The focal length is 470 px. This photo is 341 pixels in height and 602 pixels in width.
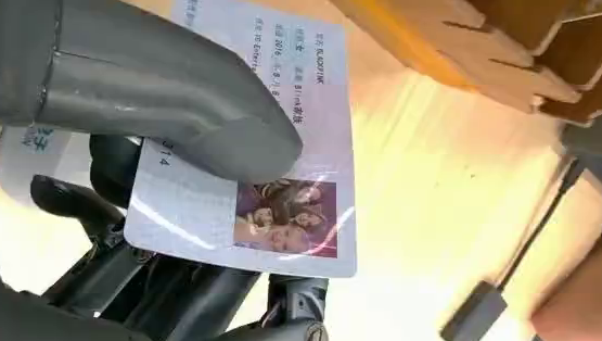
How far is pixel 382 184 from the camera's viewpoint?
331 mm

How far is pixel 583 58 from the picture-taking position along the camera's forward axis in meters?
0.182

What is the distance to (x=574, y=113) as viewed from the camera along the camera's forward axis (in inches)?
8.22

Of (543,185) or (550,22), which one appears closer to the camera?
(550,22)

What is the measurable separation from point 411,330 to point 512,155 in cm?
17.9

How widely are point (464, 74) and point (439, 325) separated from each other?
30.0 cm

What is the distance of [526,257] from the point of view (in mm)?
500

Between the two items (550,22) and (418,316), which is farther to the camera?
(418,316)

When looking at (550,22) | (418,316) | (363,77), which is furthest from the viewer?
(418,316)

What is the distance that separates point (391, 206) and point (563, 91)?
0.582ft

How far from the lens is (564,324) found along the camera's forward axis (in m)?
0.508

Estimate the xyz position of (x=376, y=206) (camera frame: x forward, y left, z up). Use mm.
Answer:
(336, -54, -26)

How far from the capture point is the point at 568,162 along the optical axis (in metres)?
0.473

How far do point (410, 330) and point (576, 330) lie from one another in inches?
8.37

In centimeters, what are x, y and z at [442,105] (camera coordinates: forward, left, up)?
(33.6, -9.9, 4.5)

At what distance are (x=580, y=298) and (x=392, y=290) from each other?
267 mm

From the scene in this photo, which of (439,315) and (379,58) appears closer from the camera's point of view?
(379,58)

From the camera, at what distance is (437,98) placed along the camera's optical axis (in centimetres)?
33.1

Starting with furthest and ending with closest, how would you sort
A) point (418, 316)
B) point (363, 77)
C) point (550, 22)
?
point (418, 316)
point (363, 77)
point (550, 22)

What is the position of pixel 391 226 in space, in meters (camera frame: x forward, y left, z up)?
(0.354, -0.067, -0.042)

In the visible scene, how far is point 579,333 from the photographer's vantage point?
0.499 meters

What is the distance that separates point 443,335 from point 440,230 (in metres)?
0.131

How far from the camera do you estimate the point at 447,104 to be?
33.9cm
